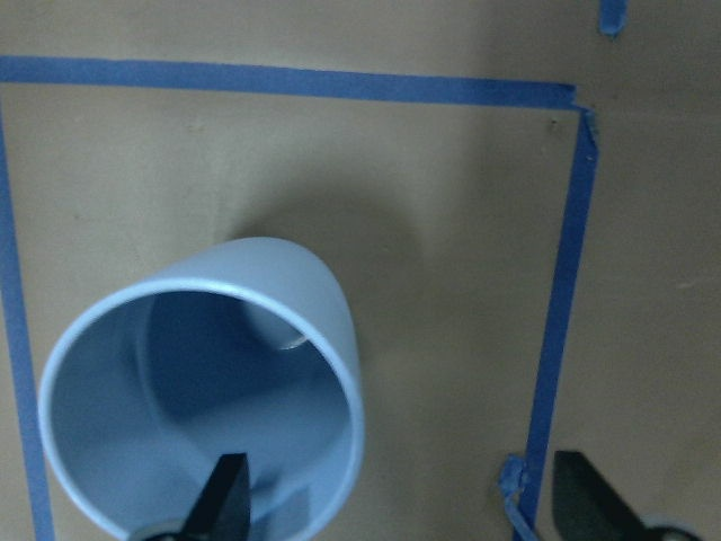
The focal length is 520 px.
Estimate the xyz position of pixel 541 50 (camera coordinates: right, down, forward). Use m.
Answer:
(0.067, -0.083, 0.197)

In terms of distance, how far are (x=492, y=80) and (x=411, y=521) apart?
8.12 inches

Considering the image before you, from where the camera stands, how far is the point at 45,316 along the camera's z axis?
229 millimetres

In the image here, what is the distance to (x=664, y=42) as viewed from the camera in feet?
0.642

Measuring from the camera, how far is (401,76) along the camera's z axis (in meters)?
0.200

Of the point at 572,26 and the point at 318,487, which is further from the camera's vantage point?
the point at 572,26

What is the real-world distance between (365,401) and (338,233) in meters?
0.079

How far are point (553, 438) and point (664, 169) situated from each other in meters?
0.128

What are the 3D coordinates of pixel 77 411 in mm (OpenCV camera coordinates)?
(-75, 37, 135)

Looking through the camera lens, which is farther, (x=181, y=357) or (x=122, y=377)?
(x=181, y=357)

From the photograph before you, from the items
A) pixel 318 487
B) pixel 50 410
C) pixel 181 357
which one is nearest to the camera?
pixel 50 410

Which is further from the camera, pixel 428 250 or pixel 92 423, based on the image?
pixel 428 250

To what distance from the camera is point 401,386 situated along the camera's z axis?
0.774 feet

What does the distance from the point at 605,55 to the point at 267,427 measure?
0.188 m

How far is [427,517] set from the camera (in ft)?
0.839

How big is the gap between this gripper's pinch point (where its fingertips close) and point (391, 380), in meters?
0.075

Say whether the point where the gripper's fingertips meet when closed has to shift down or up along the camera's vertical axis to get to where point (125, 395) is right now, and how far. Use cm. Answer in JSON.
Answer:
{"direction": "up", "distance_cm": 2.1}

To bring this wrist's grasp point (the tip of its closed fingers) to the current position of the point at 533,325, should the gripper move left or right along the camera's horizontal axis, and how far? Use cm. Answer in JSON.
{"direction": "right", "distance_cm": 6.1}

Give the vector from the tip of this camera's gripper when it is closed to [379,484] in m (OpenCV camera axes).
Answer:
(-0.005, 0.045, 0.090)

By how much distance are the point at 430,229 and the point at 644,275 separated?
3.67 inches

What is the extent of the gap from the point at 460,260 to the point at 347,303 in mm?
51

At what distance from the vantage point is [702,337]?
228 mm

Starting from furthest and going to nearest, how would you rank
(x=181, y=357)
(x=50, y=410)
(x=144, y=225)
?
(x=144, y=225) → (x=181, y=357) → (x=50, y=410)

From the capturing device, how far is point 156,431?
166 millimetres

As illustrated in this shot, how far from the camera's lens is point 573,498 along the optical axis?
13.2cm

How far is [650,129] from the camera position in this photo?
20.4cm

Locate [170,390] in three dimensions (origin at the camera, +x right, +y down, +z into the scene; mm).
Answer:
(-68, 42, 181)
